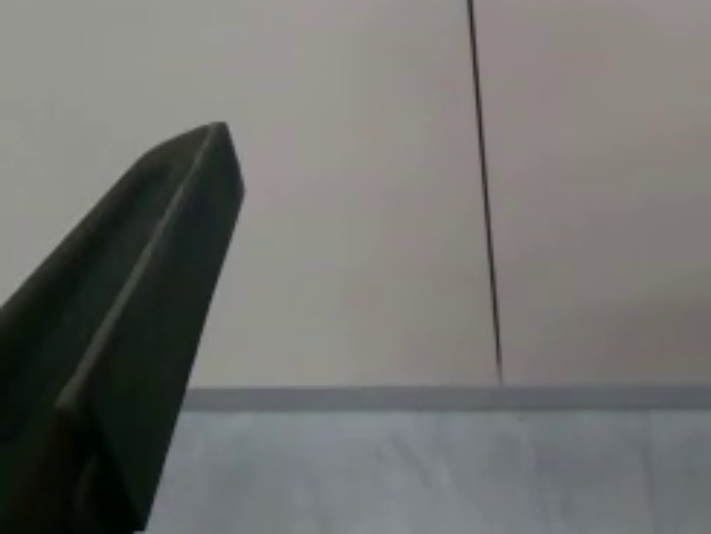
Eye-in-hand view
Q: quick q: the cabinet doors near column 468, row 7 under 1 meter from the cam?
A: yes
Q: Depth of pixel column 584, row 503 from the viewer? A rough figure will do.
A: approximately 0.73 meters
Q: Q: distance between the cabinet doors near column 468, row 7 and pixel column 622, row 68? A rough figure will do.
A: approximately 0.09 meters
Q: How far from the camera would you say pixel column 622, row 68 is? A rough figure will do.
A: approximately 0.49 meters
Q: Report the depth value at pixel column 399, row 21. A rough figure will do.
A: approximately 0.48 meters
